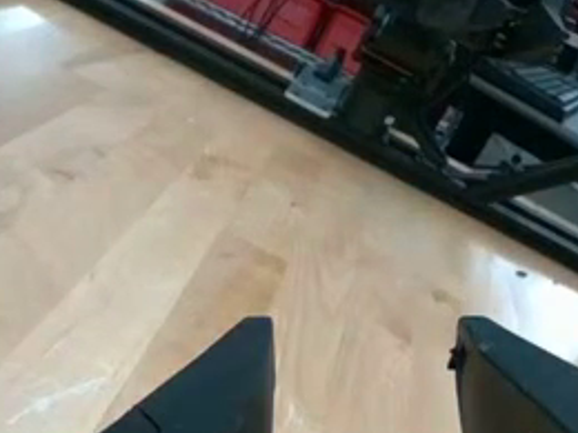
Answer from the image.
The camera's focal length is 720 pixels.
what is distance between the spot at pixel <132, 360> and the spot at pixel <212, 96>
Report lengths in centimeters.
40.3 centimeters
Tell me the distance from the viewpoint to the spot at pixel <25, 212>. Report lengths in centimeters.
39.1 centimeters
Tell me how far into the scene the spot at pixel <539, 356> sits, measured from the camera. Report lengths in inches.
3.6 inches
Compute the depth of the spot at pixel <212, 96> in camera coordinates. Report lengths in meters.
0.689 meters
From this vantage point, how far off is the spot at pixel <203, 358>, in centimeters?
9.0 centimeters
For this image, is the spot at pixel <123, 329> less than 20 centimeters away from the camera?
no
